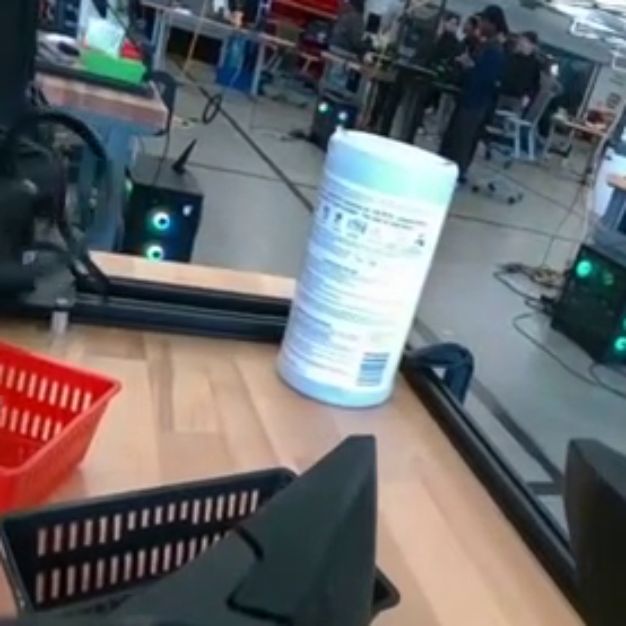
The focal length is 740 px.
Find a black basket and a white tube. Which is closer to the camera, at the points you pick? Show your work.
Black basket: at (84, 550), depth ≈ 34.9 cm
White tube: at (385, 193), depth ≈ 55.9 cm
Depths: 34.9 < 55.9
Closer: black basket
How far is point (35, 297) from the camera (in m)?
0.60
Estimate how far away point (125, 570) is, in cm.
36.7
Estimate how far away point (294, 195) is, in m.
4.10
